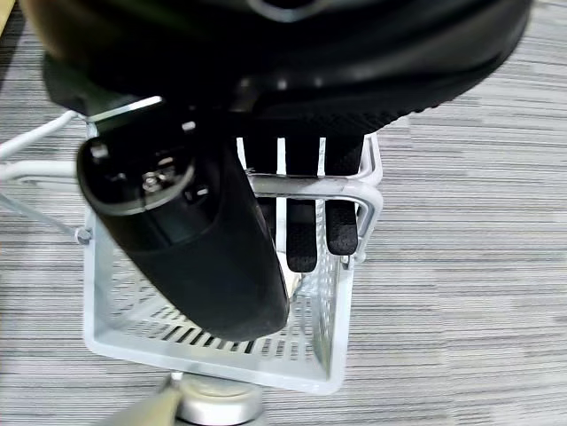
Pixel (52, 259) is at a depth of 23.7 in.
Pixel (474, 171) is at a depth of 28.6 in.
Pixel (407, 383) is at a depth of 22.3 in.
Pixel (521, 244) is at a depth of 26.4 in.
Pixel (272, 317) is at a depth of 3.6 in.
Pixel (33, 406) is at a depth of 20.4 in.
